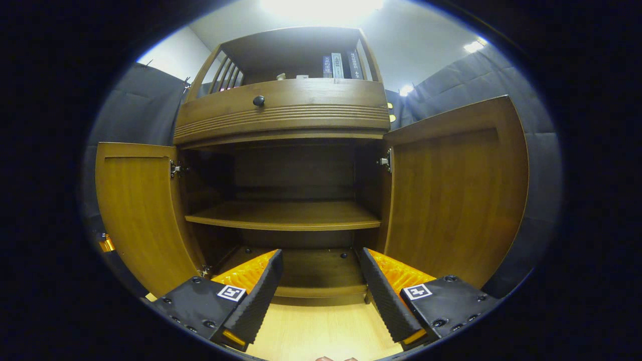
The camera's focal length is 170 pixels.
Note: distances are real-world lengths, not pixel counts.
From pixel (287,116) to pixel (372,196) it is 322 millimeters.
From pixel (404,93) to pixel (359,121) it is 1262 millimeters.
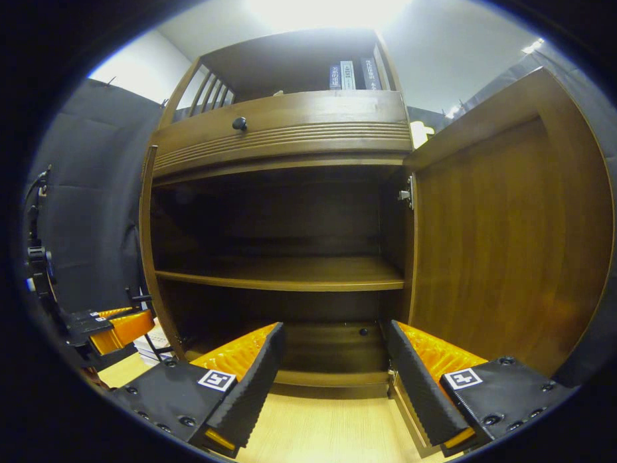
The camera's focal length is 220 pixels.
From pixel (340,216) to pixel (200,121) it is 509 millimeters.
From pixel (238,281) to pixel (230,254) it is 389 millimeters.
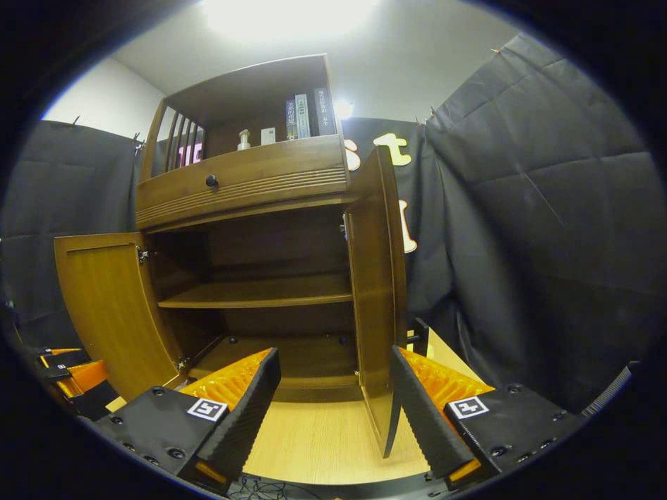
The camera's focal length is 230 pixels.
From pixel (315,112) to pixel (373,104) it is 965 millimeters.
From pixel (428,130) to pixel (183,173) it is 1288 millimeters.
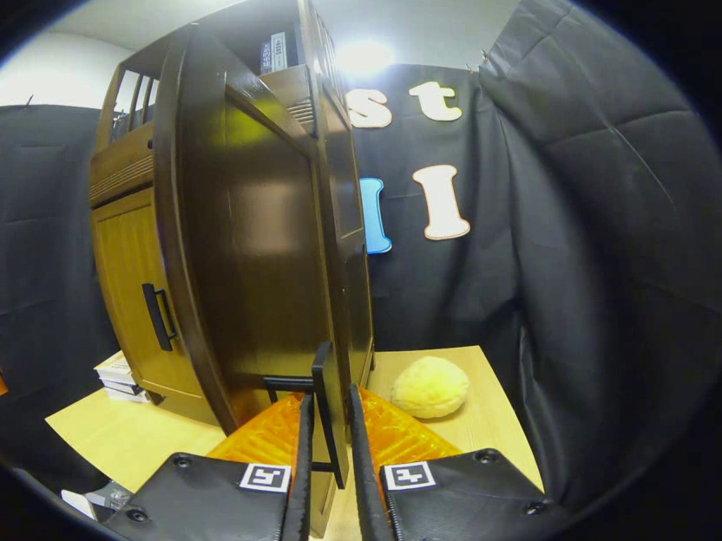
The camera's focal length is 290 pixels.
From pixel (490,283) to pixel (453,370) it is 539 millimeters.
From pixel (514,349) to pixel (132,183) it is 1234 millimeters.
